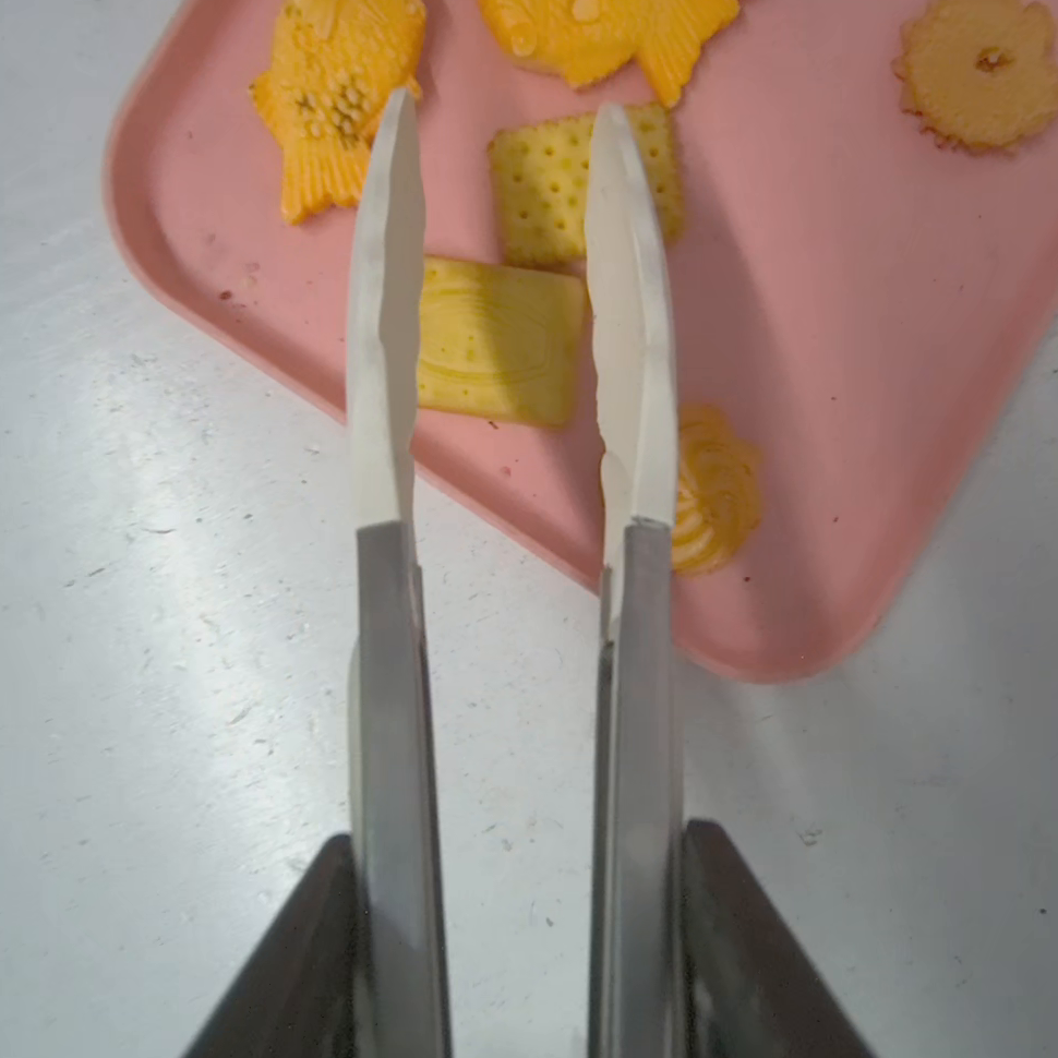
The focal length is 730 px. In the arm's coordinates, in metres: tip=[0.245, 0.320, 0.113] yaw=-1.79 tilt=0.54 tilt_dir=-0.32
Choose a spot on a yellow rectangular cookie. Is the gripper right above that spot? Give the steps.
Yellow rectangular cookie: pixel (496, 344)
Where the gripper would land: (466, 696)
Gap right in the image ≈ 0.006 m
Gap up in the image ≈ 0.083 m
Image right, in the arm's axes = (cos(yaw), sin(yaw)) = (cos(-1.79), sin(-1.79)) = (-0.217, -0.976)
Image up, in the arm's axes = (-sin(yaw), cos(yaw)) = (0.976, -0.217)
Move = gap right × image right + gap up × image up = 0.006 × (-0.217, -0.976) + 0.083 × (0.976, -0.217) = (0.080, -0.024) m
Goal = tip + move = (0.245, 0.320) + (0.080, -0.024) = (0.325, 0.296) m
Length of the move = √(0.080² + (-0.024)²) = 0.084 m
Lined up (within 0.02 m)? 0.084 ≥ 0.02, so no
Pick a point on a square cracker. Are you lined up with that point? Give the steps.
Square cracker: pixel (545, 191)
Where the gripper would land: (466, 696)
Gap right in the image ≈ 0.018 m
Gap up in the image ≈ 0.120 m
Image right, in the arm's axes = (cos(yaw), sin(yaw)) = (cos(-1.79), sin(-1.79)) = (-0.217, -0.976)
Image up, in the arm's axes = (-sin(yaw), cos(yaw)) = (0.976, -0.217)
Move = gap right × image right + gap up × image up = 0.018 × (-0.217, -0.976) + 0.120 × (0.976, -0.217) = (0.113, -0.044) m
Goal = tip + move = (0.245, 0.320) + (0.113, -0.044) = (0.358, 0.276) m
Length of the move = √(0.113² + (-0.044)²) = 0.121 m
Lined up (within 0.02 m)? 0.121 ≥ 0.02, so no
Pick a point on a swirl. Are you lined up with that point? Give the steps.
Swirl: pixel (720, 491)
Where the gripper would land: (466, 696)
Gap right in the image ≈ 0.062 m
Gap up in the image ≈ 0.050 m
Image right, in the arm's axes = (cos(yaw), sin(yaw)) = (cos(-1.79), sin(-1.79)) = (-0.217, -0.976)
Image up, in the arm's axes = (-sin(yaw), cos(yaw)) = (0.976, -0.217)
Move = gap right × image right + gap up × image up = 0.062 × (-0.217, -0.976) + 0.050 × (0.976, -0.217) = (0.035, -0.071) m
Goal = tip + move = (0.245, 0.320) + (0.035, -0.071) = (0.280, 0.249) m
Length of the move = √(0.035² + (-0.071)²) = 0.079 m
Lined up (within 0.02 m)? 0.079 ≥ 0.02, so no
